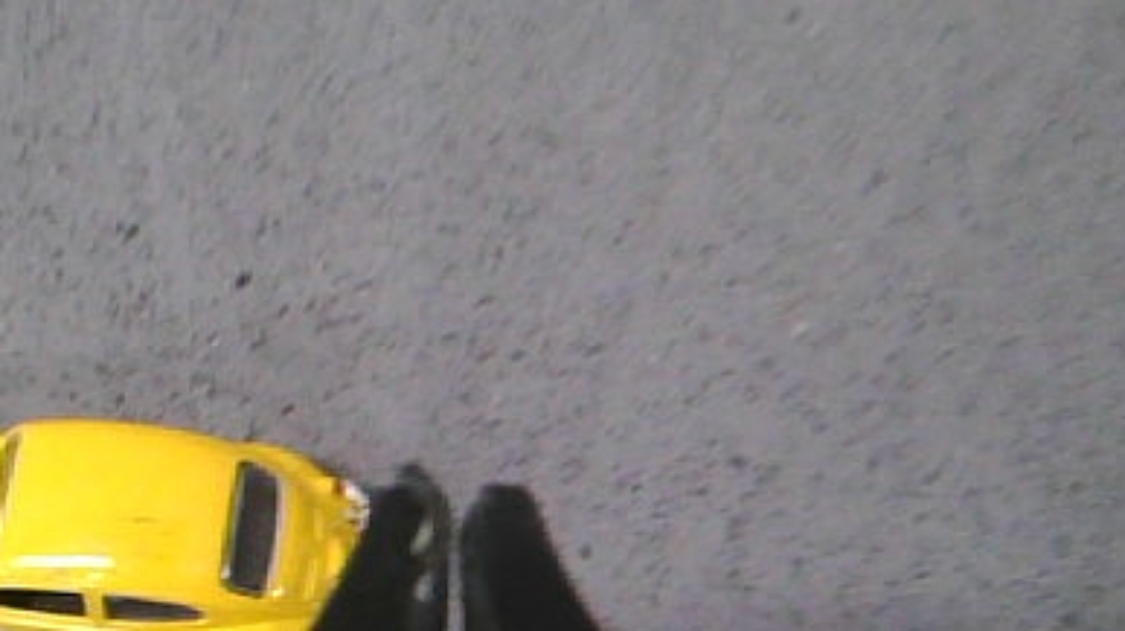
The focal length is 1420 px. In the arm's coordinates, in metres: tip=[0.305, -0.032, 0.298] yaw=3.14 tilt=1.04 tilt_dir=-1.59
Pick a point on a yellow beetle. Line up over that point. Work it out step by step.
Yellow beetle: pixel (85, 545)
Spot straight below the gripper: below the picture
Error right in the picture: about -0.067 m
Error up in the picture: about 0.072 m
Picture right, in the arm's axes = (cos(yaw), sin(yaw)) = (cos(3.14), sin(3.14)) = (-1.000, 0.002)
Picture up, in the arm's axes = (-sin(yaw), cos(yaw)) = (-0.002, -1.000)
Move = error right * picture right + error up * picture up = -0.067 * (-1.000, 0.002) + 0.072 * (-0.002, -1.000) = (0.067, -0.072) m
Goal = tip + move = (0.305, -0.032) + (0.067, -0.072) = (0.372, -0.104) m
Distance to move = sqrt(0.067^2 + (-0.072)^2) = 0.098 m
Lined up before the move (within 0.02 m)? 0.098 >= 0.02, so no
